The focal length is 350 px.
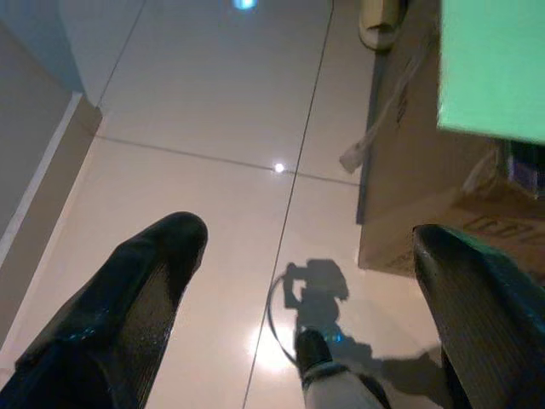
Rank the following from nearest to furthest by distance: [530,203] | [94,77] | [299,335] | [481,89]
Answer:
1. [481,89]
2. [530,203]
3. [299,335]
4. [94,77]

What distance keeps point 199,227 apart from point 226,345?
26.12 inches

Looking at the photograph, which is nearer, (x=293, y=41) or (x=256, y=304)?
(x=256, y=304)

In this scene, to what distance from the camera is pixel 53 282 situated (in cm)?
75.5

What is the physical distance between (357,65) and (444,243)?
893mm

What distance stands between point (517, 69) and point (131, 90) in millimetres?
883

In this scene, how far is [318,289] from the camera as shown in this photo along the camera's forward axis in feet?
2.384

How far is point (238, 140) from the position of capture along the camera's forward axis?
83.7 centimetres

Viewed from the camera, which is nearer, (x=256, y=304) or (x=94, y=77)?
(x=256, y=304)

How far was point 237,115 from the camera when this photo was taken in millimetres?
857

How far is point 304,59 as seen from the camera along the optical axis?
0.895m

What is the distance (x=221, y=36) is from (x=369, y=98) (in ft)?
1.416

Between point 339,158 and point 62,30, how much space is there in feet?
2.792

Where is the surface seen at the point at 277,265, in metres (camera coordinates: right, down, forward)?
(0.004, 0.129, 0.745)

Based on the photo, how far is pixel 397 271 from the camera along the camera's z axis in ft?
2.292

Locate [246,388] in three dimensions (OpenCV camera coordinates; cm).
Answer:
(-5.7, 35.8, 67.4)

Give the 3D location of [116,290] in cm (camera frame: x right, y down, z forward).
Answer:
(-3.0, 1.6, 6.4)

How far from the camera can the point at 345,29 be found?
0.914 metres

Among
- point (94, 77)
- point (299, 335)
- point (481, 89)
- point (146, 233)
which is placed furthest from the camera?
point (94, 77)

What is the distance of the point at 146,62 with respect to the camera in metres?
0.913

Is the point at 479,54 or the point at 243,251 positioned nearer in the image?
the point at 479,54

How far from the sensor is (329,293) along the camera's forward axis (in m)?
0.723

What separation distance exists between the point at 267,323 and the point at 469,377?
670 mm
